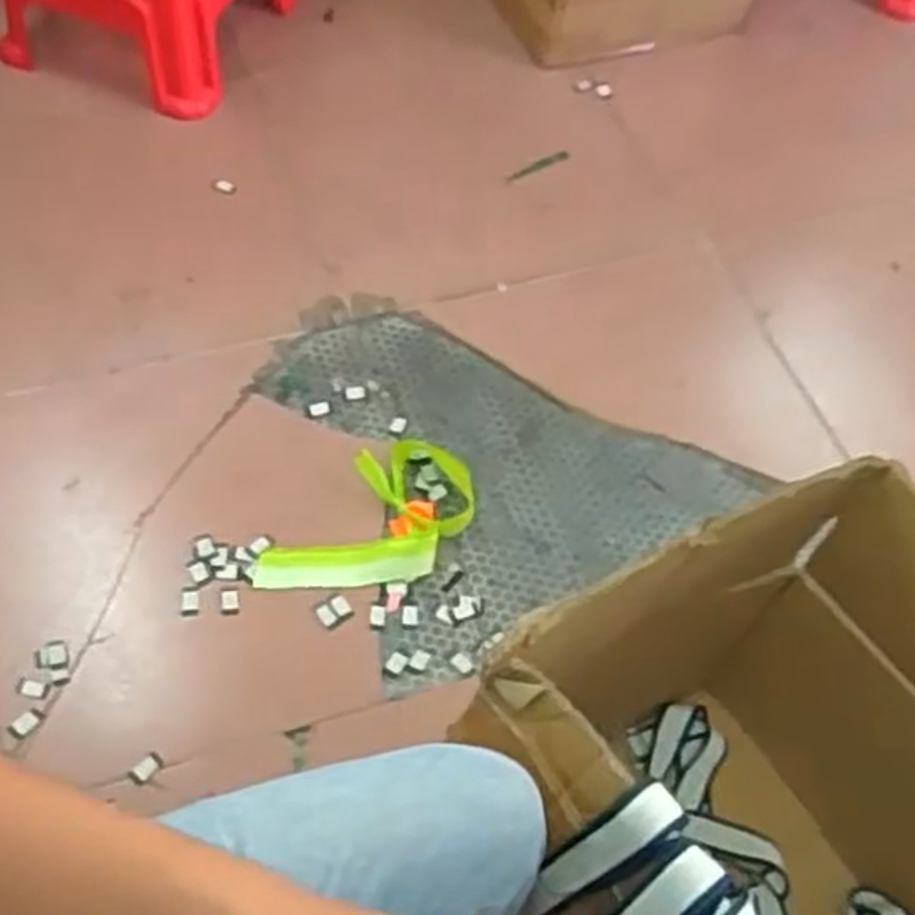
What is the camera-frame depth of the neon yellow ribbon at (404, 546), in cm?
136.9
